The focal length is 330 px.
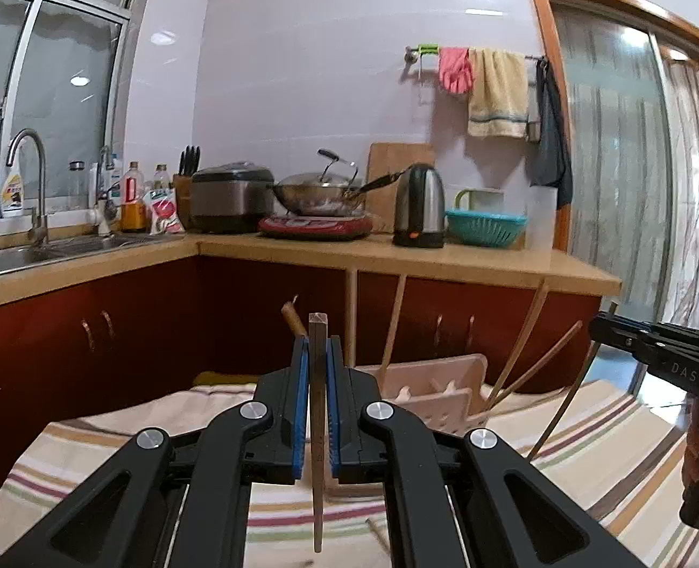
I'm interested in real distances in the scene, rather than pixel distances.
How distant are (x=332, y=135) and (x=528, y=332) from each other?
1.208 meters

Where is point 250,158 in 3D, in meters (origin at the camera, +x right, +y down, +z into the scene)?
(-0.449, -0.577, 1.400)

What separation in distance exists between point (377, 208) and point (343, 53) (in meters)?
0.711

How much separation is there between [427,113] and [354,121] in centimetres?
29.9

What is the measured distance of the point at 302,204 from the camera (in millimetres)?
979

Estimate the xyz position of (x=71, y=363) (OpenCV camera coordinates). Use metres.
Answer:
(-0.571, 0.179, 0.497)

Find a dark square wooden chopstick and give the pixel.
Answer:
[318,434]

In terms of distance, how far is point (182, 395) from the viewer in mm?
493

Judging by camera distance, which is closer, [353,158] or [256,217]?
[256,217]

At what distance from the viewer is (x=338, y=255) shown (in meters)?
0.768

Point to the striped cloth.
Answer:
(100, 455)

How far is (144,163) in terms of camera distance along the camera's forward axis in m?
1.204

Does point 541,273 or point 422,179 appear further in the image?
point 422,179

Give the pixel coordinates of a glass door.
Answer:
[641, 160]

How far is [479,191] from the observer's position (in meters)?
0.986

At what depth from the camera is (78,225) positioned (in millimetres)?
910

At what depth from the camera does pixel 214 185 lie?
97.0 centimetres

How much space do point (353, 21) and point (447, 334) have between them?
132.2 centimetres

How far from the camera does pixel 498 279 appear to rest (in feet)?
2.203

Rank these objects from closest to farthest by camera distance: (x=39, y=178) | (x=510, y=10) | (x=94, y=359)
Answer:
1. (x=94, y=359)
2. (x=39, y=178)
3. (x=510, y=10)
